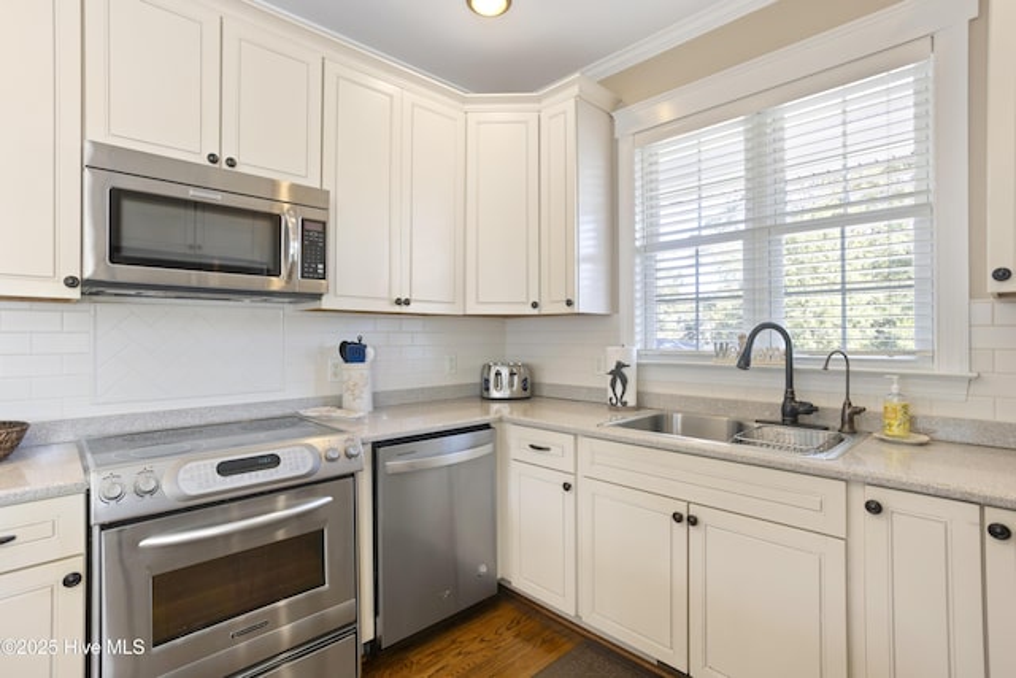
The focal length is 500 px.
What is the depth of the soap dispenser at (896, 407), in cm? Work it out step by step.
Endpoints: (896, 376), (896, 439)
Physical size ≈ 21.4 cm
Size in pixels = 439 − 376 = 63 px
Distance = focal length × physical size ÷ size in pixels = 500 × 21.4 ÷ 63 = 169.8 cm
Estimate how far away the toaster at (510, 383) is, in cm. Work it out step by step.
Endpoints: (480, 381), (532, 381)
Physical size ≈ 29.9 cm
Size in pixels = 532 − 480 = 52 px
Distance = focal length × physical size ÷ size in pixels = 500 × 29.9 ÷ 52 = 287.5 cm
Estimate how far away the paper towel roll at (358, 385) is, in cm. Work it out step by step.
Endpoints: (356, 363), (357, 413)
Physical size ≈ 23.9 cm
Size in pixels = √((357 − 356)² + (413 − 363)²) = 50 px
Distance = focal length × physical size ÷ size in pixels = 500 × 23.9 ÷ 50 = 239.0 cm
